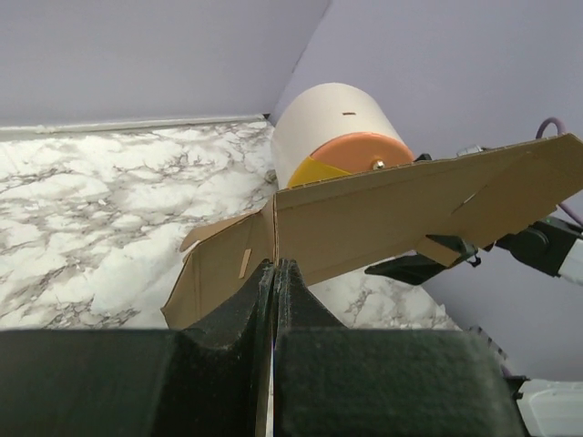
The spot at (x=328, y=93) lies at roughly 630mm from the camera.
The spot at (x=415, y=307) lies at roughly 748mm from the camera.
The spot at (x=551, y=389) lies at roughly 456mm from the camera.
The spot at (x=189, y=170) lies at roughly 671mm from the camera.
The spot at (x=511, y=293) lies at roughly 740mm from the camera.
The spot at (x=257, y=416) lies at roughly 72mm from the camera.
